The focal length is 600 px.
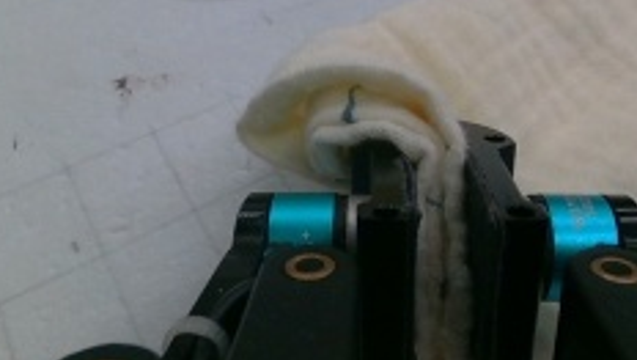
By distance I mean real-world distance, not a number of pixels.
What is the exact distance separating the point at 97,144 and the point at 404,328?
3.56 inches

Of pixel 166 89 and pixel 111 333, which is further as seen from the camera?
pixel 166 89

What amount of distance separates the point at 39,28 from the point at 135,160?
2.11 inches

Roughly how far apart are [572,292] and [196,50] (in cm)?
11.8

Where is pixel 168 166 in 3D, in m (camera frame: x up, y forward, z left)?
(0.003, 0.137, 0.033)

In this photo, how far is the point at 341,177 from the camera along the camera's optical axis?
104 mm

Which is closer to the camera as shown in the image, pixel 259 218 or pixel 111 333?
pixel 259 218

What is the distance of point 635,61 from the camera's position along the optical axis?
5.85 inches

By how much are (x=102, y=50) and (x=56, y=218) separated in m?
0.05

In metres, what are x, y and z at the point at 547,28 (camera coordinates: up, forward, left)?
(0.040, 0.151, -0.061)

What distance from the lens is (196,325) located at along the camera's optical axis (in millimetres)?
69

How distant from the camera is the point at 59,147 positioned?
0.14 metres

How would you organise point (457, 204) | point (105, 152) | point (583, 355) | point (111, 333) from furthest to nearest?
point (105, 152) → point (111, 333) → point (457, 204) → point (583, 355)

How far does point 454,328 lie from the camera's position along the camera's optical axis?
0.09 metres

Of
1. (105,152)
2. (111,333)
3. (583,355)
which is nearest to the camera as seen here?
(583,355)

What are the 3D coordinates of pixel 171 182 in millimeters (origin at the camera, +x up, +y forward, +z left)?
(0, 134, 32)

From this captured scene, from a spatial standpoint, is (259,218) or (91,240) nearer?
(259,218)

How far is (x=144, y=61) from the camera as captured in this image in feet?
0.51

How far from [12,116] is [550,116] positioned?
12.4cm

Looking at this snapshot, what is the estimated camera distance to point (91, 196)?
0.434 feet

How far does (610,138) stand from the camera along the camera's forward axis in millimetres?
127

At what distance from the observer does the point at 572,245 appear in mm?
77
